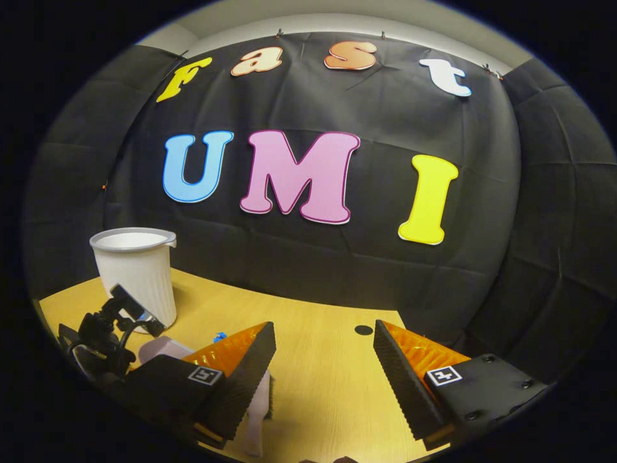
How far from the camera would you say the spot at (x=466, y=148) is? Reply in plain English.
It's roughly 51 centimetres from the lens.
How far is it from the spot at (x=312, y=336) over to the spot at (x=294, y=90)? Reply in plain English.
About 87 centimetres.
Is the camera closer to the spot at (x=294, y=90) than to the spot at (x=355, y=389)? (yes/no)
no
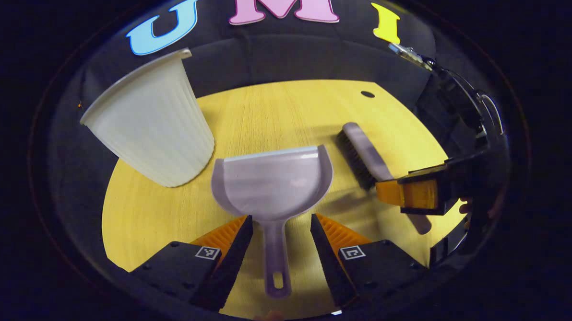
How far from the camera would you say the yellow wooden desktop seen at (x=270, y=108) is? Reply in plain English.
It's roughly 33 centimetres from the lens.
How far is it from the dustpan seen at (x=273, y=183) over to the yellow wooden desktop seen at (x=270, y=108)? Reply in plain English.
About 21 centimetres.
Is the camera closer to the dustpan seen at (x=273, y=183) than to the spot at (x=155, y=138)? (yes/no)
no
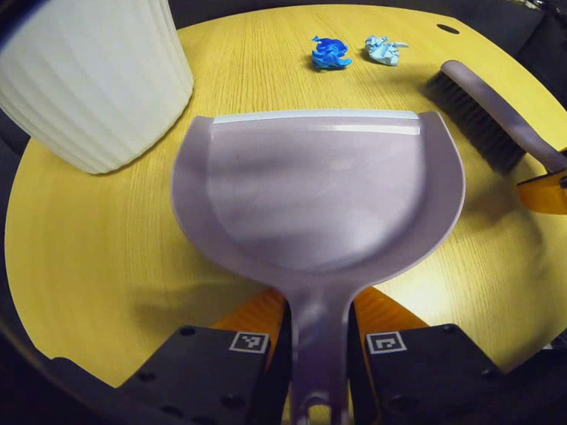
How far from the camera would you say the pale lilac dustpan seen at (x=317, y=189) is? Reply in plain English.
It's roughly 16 centimetres from the lens.
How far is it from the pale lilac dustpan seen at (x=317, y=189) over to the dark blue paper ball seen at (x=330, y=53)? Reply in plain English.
About 18 centimetres.
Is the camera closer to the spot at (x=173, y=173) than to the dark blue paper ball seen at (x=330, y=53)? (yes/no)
yes
